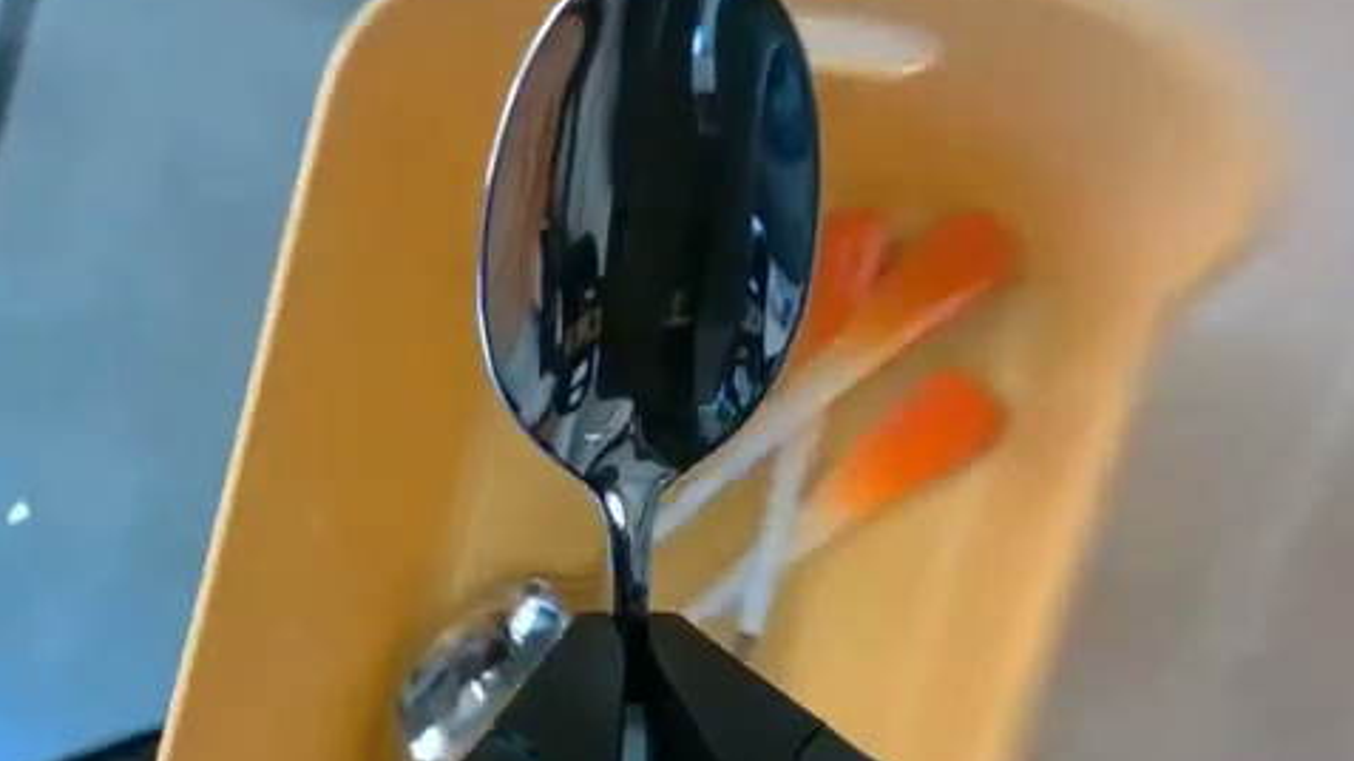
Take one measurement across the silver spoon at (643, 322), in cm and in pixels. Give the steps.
True size ≈ 3.5 cm
Edge pixels: (482, 311), (793, 333)
Apparent size = sqrt((793 - 482)^2 + (333 - 311)^2) = 312 px
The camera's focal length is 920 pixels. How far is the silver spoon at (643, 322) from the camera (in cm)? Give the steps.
Distance = focal length * true size / apparent size = 920 * 3.5 / 312 = 10.3 cm
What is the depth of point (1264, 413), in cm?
18.0
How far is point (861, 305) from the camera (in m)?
0.203
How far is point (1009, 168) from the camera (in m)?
0.165
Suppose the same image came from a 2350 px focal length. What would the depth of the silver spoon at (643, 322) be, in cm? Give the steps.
Distance = focal length * true size / apparent size = 2350 * 3.5 / 312 = 26.4 cm
